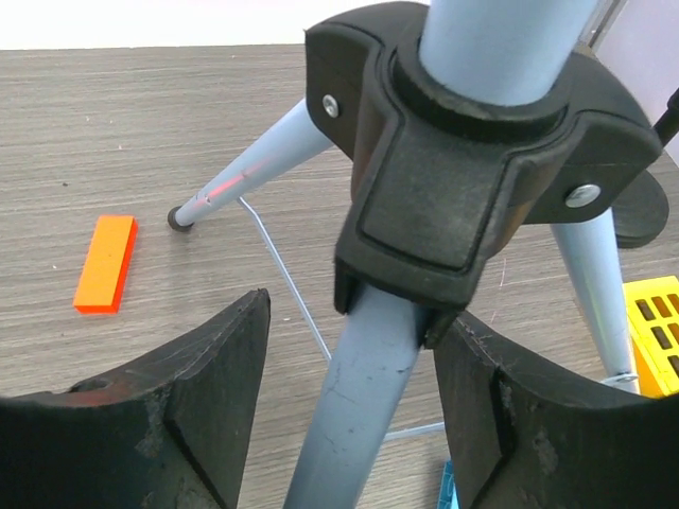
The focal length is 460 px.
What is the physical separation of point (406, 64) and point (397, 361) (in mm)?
55

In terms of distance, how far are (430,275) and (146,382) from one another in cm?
5.1

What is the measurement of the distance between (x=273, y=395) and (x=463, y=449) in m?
0.218

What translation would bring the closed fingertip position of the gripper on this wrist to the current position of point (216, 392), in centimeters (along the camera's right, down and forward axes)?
(-2.8, 1.2, -5.3)

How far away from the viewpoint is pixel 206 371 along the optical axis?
0.090m

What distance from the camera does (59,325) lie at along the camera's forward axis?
1.049ft

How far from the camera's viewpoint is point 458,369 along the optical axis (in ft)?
0.358

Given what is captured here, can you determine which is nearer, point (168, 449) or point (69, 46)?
point (168, 449)

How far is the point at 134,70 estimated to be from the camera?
1.528 feet

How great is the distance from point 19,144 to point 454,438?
443 mm

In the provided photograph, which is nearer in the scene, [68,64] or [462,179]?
[462,179]

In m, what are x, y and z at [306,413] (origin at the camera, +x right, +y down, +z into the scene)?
(-0.022, 0.104, 0.300)

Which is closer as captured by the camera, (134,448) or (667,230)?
(134,448)

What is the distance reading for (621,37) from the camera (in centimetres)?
53.7

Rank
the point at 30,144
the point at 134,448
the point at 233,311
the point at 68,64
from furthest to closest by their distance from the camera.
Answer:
the point at 68,64
the point at 30,144
the point at 233,311
the point at 134,448

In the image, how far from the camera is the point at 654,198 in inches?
16.04

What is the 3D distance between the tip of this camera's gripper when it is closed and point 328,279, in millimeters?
206

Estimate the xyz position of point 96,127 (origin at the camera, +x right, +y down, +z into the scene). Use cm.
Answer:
(-22.0, -11.4, 42.1)

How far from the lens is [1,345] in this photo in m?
0.309

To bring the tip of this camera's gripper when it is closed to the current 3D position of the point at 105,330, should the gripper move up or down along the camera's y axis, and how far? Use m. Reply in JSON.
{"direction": "down", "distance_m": 0.035}

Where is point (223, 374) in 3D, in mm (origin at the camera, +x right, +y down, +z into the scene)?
(-25, 26, 101)

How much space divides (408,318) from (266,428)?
0.784ft

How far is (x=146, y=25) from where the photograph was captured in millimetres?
491

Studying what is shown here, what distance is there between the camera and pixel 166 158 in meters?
0.408

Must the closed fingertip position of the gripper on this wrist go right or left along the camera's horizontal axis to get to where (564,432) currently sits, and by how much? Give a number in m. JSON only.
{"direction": "right", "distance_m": 0.025}

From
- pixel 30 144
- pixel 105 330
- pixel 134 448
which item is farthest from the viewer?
pixel 30 144
